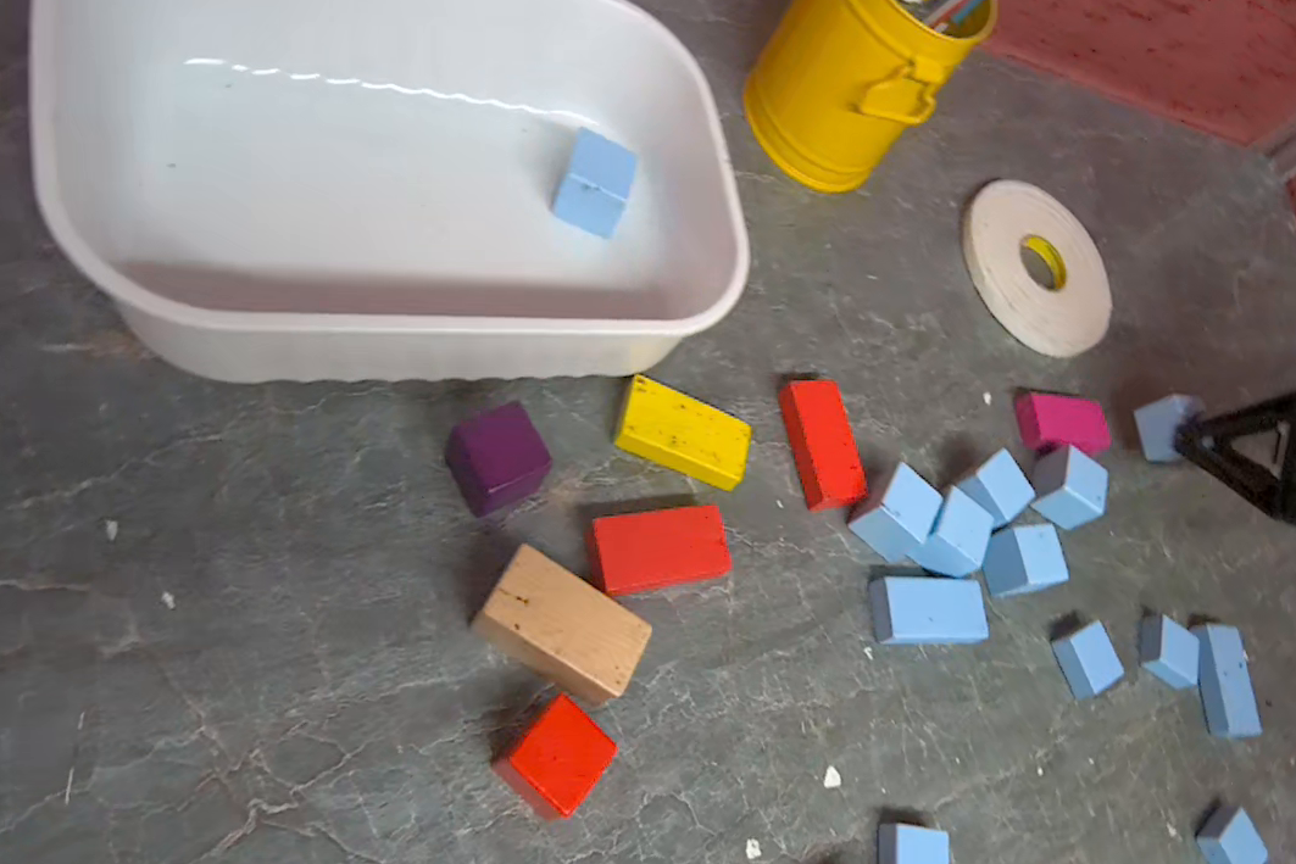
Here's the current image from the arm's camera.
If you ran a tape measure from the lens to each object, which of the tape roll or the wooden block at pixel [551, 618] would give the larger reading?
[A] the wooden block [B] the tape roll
B
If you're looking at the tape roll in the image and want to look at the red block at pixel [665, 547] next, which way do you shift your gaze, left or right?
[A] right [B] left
B
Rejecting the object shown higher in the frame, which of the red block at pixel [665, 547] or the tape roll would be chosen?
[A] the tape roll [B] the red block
B
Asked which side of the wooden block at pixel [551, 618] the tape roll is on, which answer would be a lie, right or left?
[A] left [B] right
A
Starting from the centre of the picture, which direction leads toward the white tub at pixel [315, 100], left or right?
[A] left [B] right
A
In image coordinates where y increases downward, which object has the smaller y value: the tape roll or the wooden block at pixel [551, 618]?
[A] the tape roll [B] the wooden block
A
